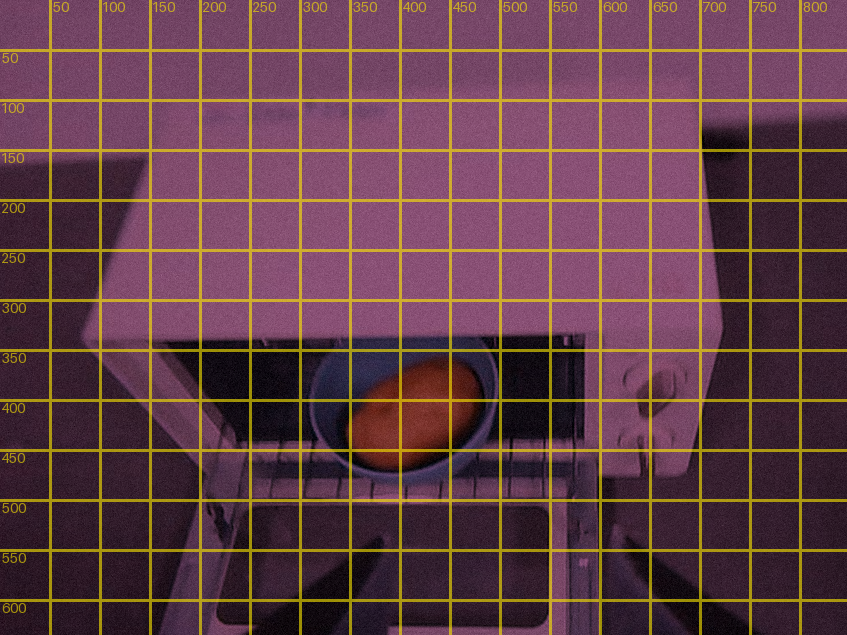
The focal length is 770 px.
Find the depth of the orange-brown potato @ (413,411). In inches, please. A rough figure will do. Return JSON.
{"result_in": 19}
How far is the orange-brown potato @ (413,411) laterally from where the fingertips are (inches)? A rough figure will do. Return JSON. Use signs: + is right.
{"right_in": -2}
